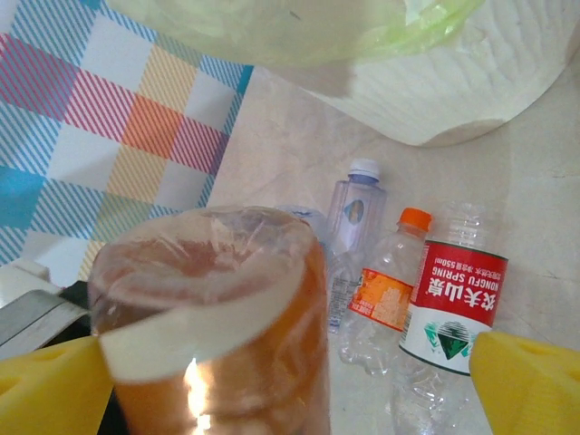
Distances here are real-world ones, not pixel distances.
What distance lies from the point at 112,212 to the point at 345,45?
1.784 feet

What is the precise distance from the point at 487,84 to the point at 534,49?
3.6 cm

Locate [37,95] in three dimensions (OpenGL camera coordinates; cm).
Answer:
(-36.0, 17.9, -51.1)

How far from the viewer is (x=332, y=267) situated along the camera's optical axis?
0.37 meters

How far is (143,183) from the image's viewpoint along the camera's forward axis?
63.9cm

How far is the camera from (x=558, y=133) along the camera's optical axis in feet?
0.94

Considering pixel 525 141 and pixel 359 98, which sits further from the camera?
pixel 525 141

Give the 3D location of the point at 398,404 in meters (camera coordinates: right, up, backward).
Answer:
(0.106, -0.175, -0.333)

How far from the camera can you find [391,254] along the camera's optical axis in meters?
0.33

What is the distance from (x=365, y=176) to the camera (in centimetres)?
37.3

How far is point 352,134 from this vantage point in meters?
0.45

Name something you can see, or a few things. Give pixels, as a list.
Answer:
- amber bottle [209,317]
- clear white-capped bottle [355,208]

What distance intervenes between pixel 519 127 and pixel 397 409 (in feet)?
0.92

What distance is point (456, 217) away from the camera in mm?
308

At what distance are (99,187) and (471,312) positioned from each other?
22.57 inches

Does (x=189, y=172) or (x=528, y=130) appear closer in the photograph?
(x=528, y=130)

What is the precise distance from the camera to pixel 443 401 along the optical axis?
1.003 ft

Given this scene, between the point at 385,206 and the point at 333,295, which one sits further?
the point at 385,206
